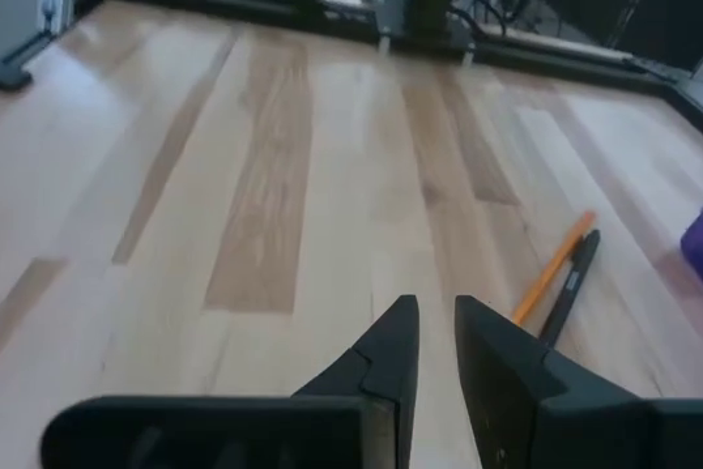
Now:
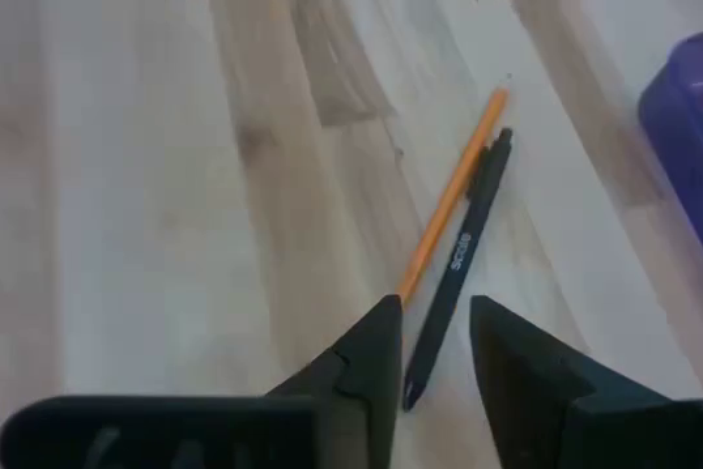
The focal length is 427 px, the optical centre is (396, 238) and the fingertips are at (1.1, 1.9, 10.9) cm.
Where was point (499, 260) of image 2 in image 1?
[597, 304]
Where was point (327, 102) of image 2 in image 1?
[479, 188]
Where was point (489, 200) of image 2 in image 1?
[588, 263]
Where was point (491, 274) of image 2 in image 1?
[591, 309]
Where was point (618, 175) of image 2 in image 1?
[672, 281]
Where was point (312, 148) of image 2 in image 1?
[470, 208]
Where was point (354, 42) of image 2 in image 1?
[496, 167]
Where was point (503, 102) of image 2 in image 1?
[592, 217]
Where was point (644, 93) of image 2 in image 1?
[684, 235]
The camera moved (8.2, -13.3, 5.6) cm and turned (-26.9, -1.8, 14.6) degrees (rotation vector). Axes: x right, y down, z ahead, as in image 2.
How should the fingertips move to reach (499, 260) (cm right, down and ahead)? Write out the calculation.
Match in image 1: (597, 304)
Lens distortion: small
With the camera's turn undone = (597, 304) rotated by (26.9, 1.8, -14.6) degrees = (612, 39)
Parallax in y = 39 − 260 = -221 px
Pixels from centre = 39 − 238 = -199 px
Depth = (focal length × move down − pixels from centre × move ahead) / parallax = (427 × (-13.3) − (-199) × 5.6) / (-221) = (-5679.1 − (-1114.4)) / (-221) = -4564.7 / (-221) = 20.7 cm
Right of the camera = (x − centre x) × depth / focal length = (499 − 396) × 20.7 / 427 = 5.0 cm
Down from the camera = (y − centre y) × depth / focal length = (260 − 238) × 20.7 / 427 = 1.1 cm
Offset = (right, down, depth) − fingertips = (5.0, 1.1, 20.7) − (1.1, 1.9, 10.9) = (3.9, -0.8, 9.8) cm
Between the fingers? no
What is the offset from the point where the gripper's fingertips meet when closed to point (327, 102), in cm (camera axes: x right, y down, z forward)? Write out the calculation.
Match in image 1: (479, 188)
Lens distortion: small
With the camera's turn undone = (479, 188) rotated by (26.9, 1.8, -14.6) degrees = (464, -72)
Parallax in y = -72 − 102 = -174 px
Pixels from centre = -72 − 238 = -310 px
Depth = (focal length × move down − pixels from centre × move ahead) / parallax = (427 × (-13.3) − (-310) × 5.6) / (-174) = (-5679.1 − (-1736)) / (-174) = -3943.1 / (-174) = 22.7 cm
Right of the camera = (x − centre x) × depth / focal length = (327 − 396) × 22.7 / 427 = -3.7 cm
Down from the camera = (y − centre y) × depth / focal length = (102 − 238) × 22.7 / 427 = -7.2 cm
Offset = (right, down, depth) − fingertips = (-3.7, -7.2, 22.7) − (1.1, 1.9, 10.9) = (-4.8, -9.1, 11.8) cm
Between the fingers? no
